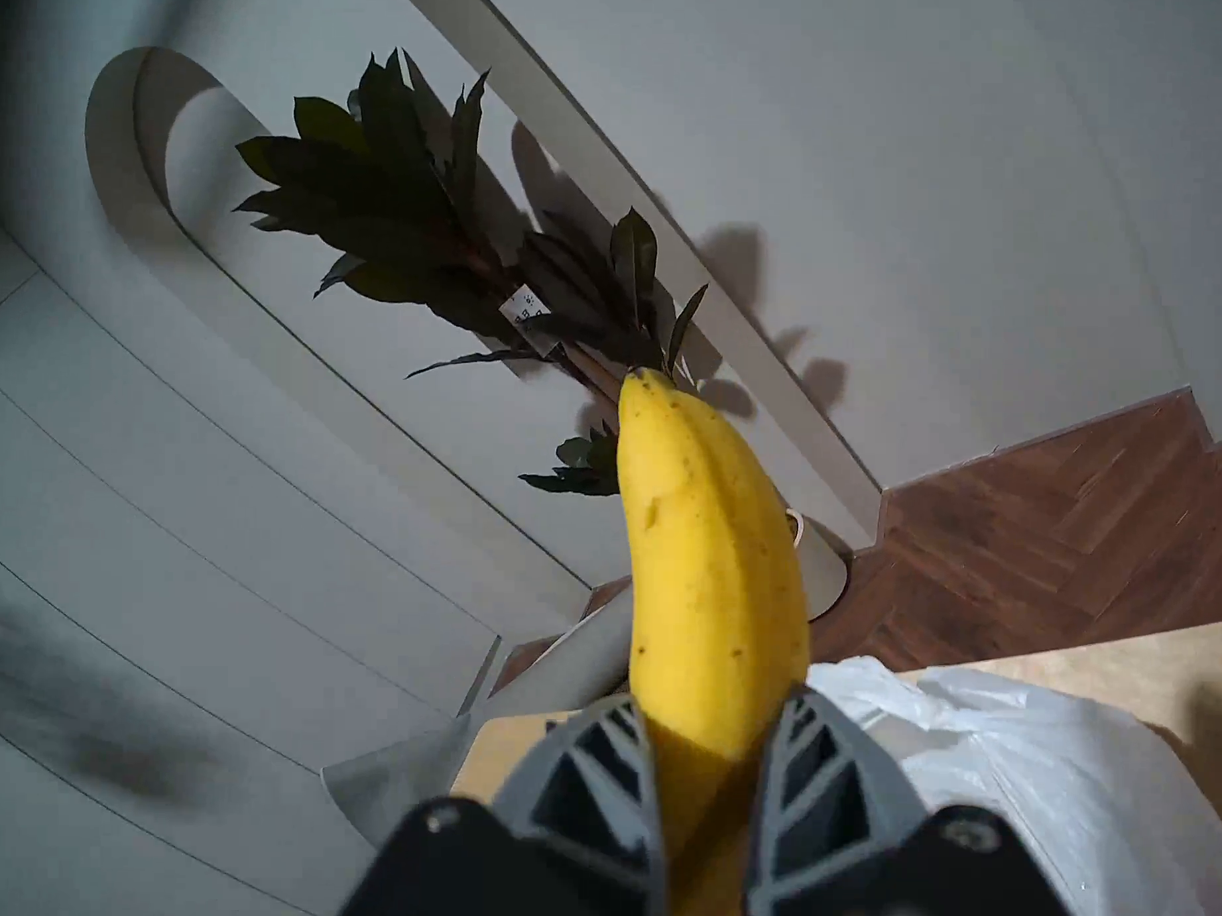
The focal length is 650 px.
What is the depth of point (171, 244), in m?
1.678
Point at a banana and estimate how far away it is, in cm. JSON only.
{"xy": [719, 657], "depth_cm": 10.9}
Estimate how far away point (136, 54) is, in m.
1.195
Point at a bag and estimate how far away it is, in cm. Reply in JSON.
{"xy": [1137, 858], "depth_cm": 20.0}
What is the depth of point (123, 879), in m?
1.499
